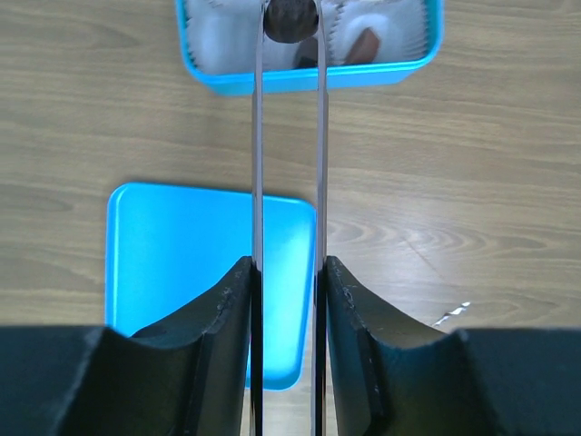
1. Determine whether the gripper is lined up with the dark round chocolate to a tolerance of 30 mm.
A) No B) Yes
A)
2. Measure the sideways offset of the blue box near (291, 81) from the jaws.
Right: 3 mm
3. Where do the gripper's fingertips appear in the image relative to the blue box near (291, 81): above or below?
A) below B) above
A)
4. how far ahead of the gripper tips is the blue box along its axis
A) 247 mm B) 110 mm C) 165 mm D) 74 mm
C)
